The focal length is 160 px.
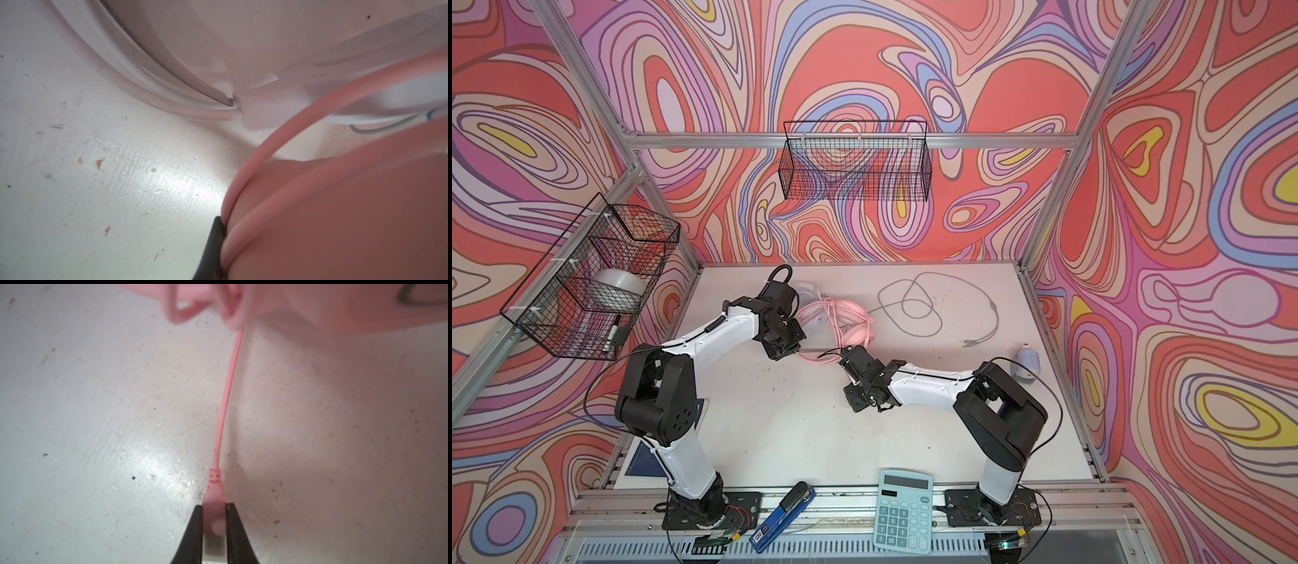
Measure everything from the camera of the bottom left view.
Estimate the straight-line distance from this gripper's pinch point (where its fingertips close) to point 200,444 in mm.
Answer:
42

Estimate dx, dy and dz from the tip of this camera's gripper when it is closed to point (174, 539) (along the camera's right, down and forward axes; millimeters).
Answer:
(-29, 31, 23)

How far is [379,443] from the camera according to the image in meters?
0.101

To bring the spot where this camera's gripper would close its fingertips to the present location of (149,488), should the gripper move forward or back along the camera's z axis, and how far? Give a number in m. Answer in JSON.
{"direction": "forward", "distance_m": 0.024}

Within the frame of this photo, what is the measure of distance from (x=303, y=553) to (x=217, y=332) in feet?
0.509

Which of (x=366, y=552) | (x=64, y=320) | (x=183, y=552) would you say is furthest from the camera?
(x=64, y=320)

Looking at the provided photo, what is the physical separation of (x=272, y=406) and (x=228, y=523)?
0.072 m

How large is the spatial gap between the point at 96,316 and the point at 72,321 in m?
0.021

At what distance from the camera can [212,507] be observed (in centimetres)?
9.2

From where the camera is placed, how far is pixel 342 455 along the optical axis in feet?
0.340

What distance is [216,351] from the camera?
0.111 meters

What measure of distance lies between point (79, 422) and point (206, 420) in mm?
101

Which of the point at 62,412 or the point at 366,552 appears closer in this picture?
the point at 366,552

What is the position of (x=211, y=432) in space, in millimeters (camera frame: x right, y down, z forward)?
(-2, 6, 113)

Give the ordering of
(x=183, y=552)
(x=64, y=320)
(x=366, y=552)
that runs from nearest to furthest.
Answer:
1. (x=183, y=552)
2. (x=366, y=552)
3. (x=64, y=320)

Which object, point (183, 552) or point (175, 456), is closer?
point (183, 552)

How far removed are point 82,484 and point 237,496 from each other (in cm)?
12.2

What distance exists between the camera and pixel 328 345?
0.104m

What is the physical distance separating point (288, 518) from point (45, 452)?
0.194m

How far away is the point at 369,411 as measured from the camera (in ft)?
0.333

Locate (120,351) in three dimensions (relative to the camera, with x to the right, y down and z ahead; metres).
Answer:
(-0.072, -0.051, 0.119)

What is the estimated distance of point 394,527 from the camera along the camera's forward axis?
10.0cm

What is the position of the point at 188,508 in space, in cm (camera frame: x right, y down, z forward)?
(-2.0, 5.9, 11.6)

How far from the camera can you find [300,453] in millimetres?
106

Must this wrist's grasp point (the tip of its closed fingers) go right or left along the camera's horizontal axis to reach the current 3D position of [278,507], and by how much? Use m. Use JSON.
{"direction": "right", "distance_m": 0.046}

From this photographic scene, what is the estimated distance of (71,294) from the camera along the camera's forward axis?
0.406ft
